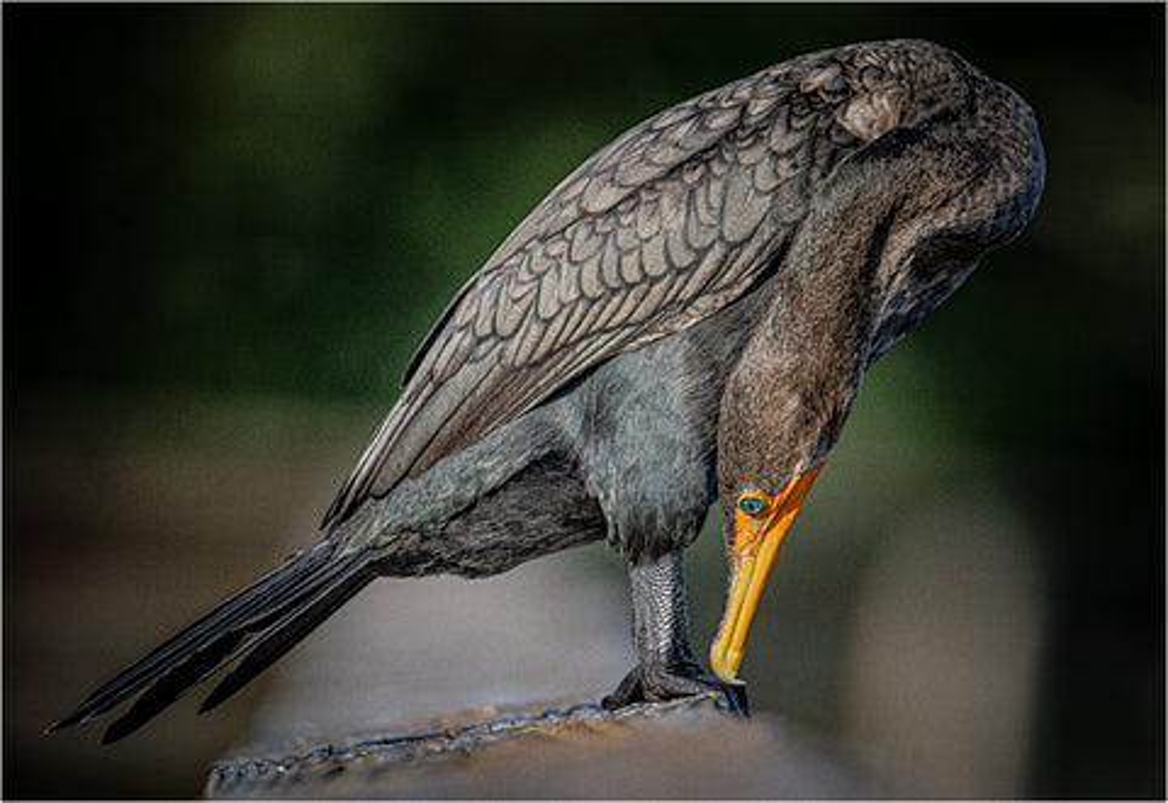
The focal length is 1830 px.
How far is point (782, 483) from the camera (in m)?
0.755
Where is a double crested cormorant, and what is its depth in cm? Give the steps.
Pixel: (658, 356)
Edge pixels: (110, 736), (1001, 86)
Span in pixels = sqrt((1001 - 110)^2 + (736 - 86)^2) = 1103 px
Actual span: about 47.0 cm
Distance = focal length * actual span / span in pixels = 1830 * 47.0 / 1103 = 78.0 cm
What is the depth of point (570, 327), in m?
0.789
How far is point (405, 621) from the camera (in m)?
1.064
